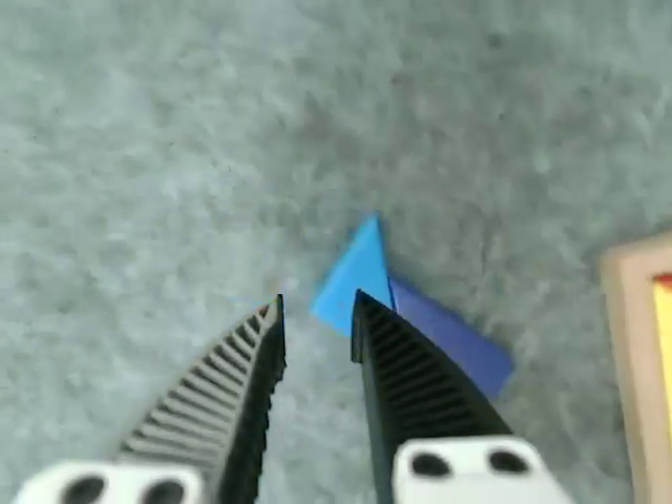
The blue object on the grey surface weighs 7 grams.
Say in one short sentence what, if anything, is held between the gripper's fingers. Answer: Nothing appears to be held between the gripper's fingers.
I want to know how far the spot at (416, 138) is from the camera. [cm] Digits only. Answer: 14.4
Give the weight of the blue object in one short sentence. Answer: The blue object weighs 7 grams.
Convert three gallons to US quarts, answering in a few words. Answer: 12 US quarts
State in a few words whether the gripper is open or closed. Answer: Partly open
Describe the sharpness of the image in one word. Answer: Blurry
